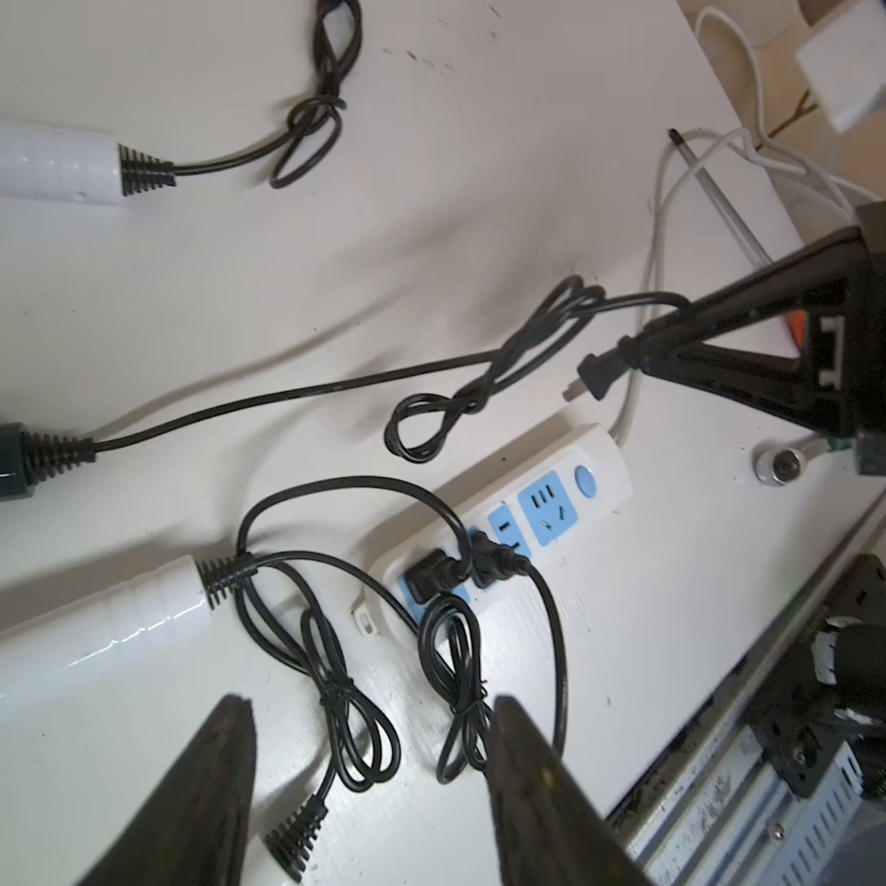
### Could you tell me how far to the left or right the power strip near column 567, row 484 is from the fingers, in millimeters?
Right by 124 millimeters.

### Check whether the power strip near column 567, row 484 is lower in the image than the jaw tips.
No.

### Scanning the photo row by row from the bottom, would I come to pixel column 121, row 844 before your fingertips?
Yes.

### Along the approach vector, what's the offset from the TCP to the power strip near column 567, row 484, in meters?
0.203 meters.

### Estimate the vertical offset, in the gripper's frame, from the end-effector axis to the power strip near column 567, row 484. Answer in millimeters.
Down by 75 millimeters.

